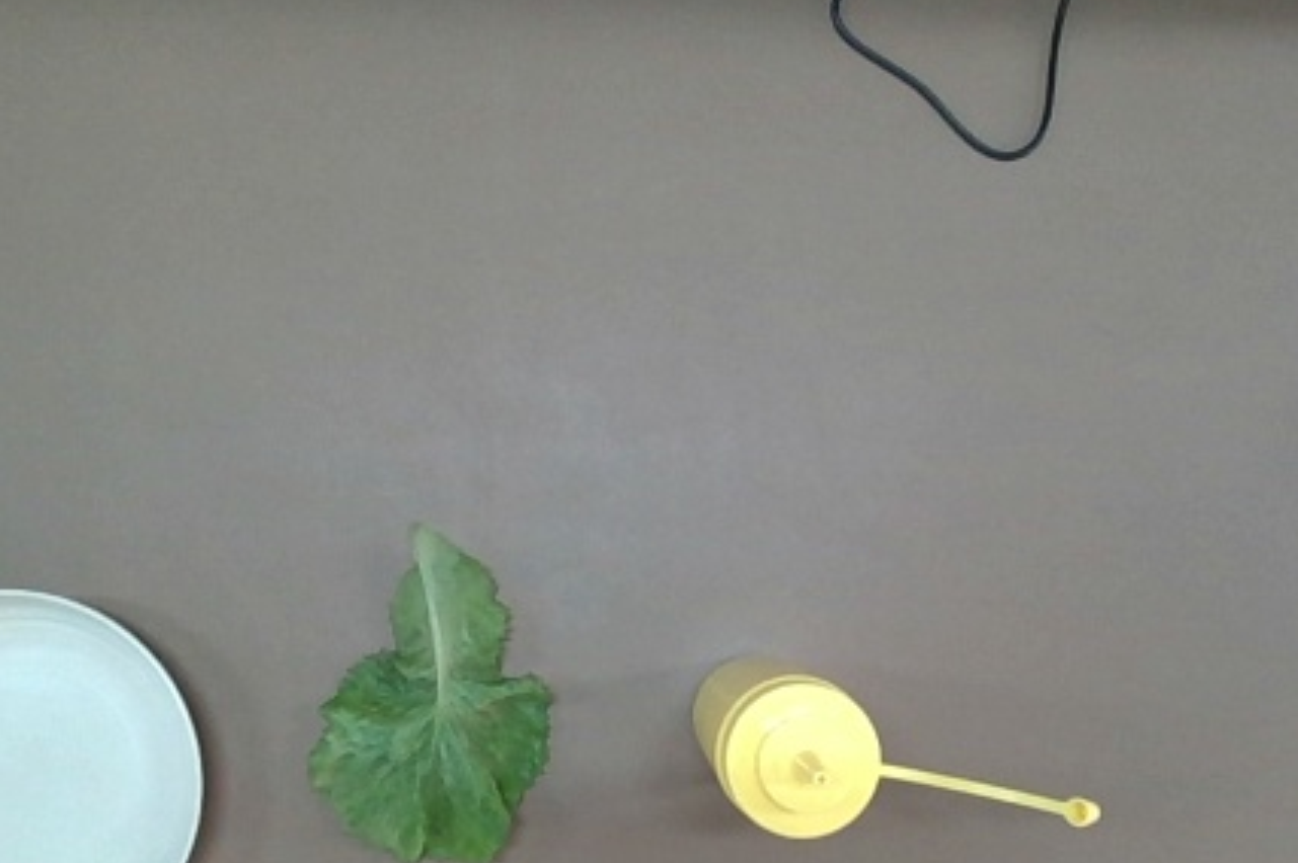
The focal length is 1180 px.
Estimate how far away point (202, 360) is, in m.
0.616
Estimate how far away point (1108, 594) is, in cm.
62.3
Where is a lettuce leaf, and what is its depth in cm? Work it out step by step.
Position in the image: (433, 749)
Edge pixels: (375, 847), (504, 605)
Size in the image = sqrt((504 - 375)^2 + (847 - 605)^2) = 274 px
Physical size ≈ 14.2 cm
Depth = focal length * physical size / size in the image = 1180 * 14.2 / 274 = 61.2 cm
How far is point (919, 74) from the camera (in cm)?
61.9
